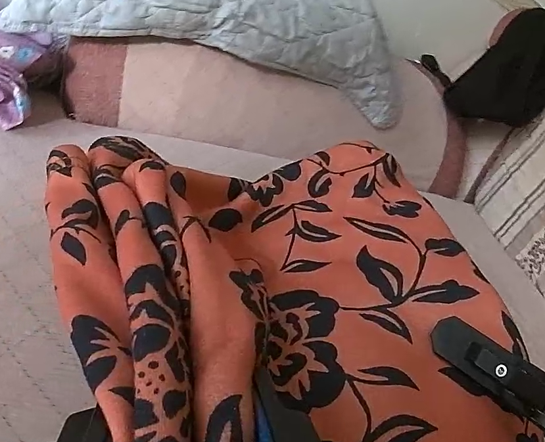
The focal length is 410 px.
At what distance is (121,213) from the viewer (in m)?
0.136

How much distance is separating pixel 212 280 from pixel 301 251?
90 mm

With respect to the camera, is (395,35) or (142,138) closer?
(142,138)

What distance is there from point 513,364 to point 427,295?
54 millimetres

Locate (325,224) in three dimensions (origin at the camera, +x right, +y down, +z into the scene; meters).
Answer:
(0.028, 0.001, 0.217)

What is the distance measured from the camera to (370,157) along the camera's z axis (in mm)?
259

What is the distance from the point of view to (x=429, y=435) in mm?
126

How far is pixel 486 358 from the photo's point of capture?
0.143 m

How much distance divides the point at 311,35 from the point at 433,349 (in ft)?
1.728

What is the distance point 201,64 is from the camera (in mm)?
588

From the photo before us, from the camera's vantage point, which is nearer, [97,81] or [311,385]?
[311,385]

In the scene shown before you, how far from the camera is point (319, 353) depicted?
0.481ft

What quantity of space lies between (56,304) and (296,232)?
0.652 ft

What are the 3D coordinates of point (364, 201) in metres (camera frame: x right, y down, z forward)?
(0.054, -0.012, 0.233)

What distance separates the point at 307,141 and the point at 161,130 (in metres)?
0.246

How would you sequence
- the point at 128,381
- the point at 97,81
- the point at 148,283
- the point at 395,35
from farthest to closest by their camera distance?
1. the point at 395,35
2. the point at 97,81
3. the point at 148,283
4. the point at 128,381

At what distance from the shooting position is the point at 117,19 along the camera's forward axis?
0.480 metres

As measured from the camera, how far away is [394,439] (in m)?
0.123

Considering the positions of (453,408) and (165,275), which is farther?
(453,408)

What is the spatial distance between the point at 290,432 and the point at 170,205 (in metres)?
0.094

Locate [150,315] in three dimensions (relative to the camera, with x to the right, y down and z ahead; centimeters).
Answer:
(-3.0, 2.4, 9.5)

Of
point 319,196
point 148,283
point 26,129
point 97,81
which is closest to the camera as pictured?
point 148,283

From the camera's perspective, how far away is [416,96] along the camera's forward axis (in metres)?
0.758
